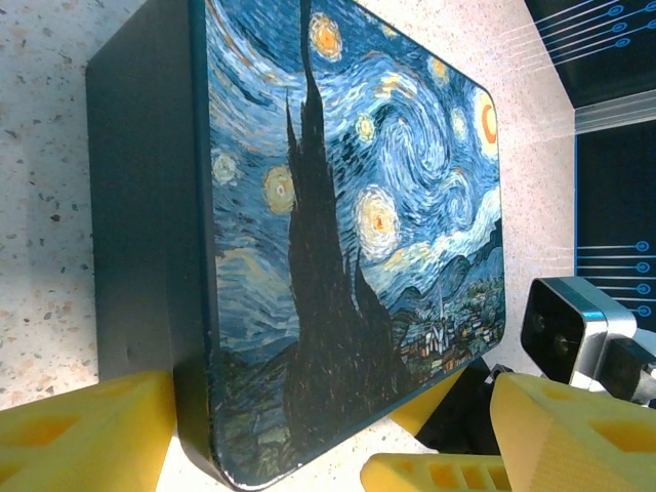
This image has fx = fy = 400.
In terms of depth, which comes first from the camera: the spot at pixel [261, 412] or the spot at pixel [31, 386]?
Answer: Depth-wise, of the spot at pixel [261, 412] and the spot at pixel [31, 386], the nearer is the spot at pixel [261, 412].
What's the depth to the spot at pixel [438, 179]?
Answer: The distance from the camera to the spot at pixel [438, 179] comes out to 0.155 m.
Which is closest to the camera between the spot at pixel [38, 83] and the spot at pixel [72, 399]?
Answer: In the depth comparison of the spot at pixel [38, 83] and the spot at pixel [72, 399], the closer one is the spot at pixel [72, 399].
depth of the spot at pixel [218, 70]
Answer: From the lens, the spot at pixel [218, 70] is about 0.086 m away.
